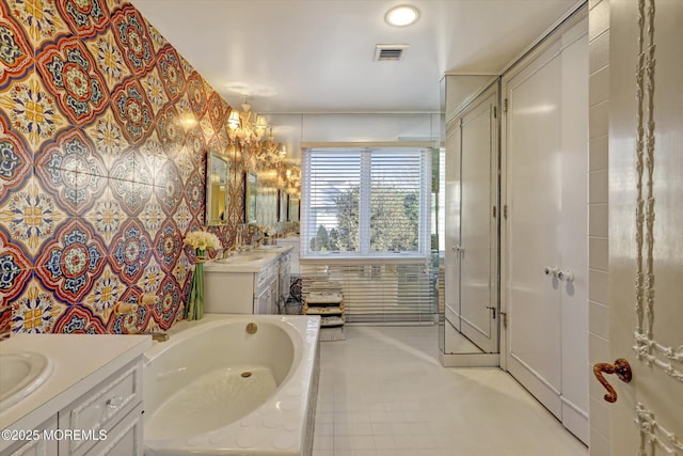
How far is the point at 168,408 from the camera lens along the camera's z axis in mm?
1849

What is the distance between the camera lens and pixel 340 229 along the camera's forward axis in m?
3.84

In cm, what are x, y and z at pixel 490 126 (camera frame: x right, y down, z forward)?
(128, -87, 269)

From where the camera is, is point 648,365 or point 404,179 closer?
point 648,365

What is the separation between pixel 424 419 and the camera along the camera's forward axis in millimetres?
2020

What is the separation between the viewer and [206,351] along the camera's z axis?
2215 mm

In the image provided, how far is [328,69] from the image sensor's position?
256 centimetres

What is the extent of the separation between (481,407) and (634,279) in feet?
5.76

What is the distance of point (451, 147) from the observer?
2.84 meters

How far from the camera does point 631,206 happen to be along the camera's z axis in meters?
0.79

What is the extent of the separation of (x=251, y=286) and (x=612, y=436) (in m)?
2.26

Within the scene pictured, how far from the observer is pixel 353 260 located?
3.75m

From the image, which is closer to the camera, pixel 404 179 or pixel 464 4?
pixel 464 4

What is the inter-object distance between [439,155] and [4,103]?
108 inches

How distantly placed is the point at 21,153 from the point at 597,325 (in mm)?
2403

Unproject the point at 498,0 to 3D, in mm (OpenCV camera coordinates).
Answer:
(893, -1290, 1778)

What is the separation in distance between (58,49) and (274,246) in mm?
3038

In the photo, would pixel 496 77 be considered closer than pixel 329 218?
Yes

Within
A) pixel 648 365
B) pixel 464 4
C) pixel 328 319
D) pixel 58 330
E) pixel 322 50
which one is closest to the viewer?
pixel 648 365

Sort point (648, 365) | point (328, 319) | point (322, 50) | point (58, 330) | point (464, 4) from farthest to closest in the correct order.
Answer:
point (328, 319)
point (322, 50)
point (464, 4)
point (58, 330)
point (648, 365)

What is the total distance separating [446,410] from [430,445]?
0.38 metres

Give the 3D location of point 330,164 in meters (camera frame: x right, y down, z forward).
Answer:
(-0.14, -0.77, 3.82)

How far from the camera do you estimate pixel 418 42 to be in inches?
85.3
